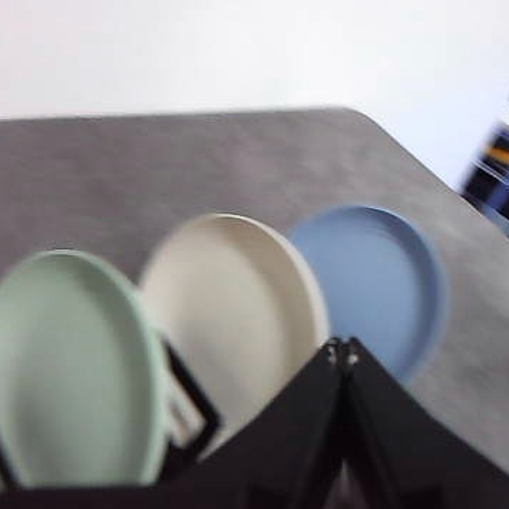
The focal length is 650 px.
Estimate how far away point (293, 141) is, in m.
1.04
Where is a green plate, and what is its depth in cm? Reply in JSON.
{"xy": [62, 356], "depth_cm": 44.5}
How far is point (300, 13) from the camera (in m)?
0.98
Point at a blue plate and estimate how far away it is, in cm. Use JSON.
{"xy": [377, 270], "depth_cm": 64.6}
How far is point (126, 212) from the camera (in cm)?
75.2
